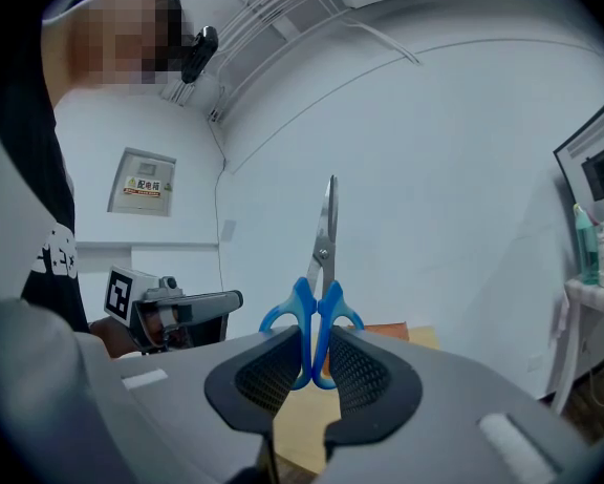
From the camera's point of view, how much farther is the surface at column 293, row 237 than the surface at column 373, row 282? No need to be exact.
0.29 m.
From where the camera is, is the surface at column 401, row 155 the more distant one compared to the surface at column 194, row 145?
Nope.
From this vantage point, how far off is the surface at column 369, row 221? No need to be exact.
0.69 m.
Where along the depth axis is the surface at column 412, row 188, counting from the camera? No need to be exact.
0.58 m.
How far back from the lens is the surface at column 224, row 262? No need to be exact.
1.32 m.
Let me check the distance from the surface at column 373, row 282 to the surface at column 224, row 262. No need to be exact.
1.20 m.
what's the real distance the surface at column 369, row 221 to the surface at column 412, row 188
No need to be exact.
0.24 m.
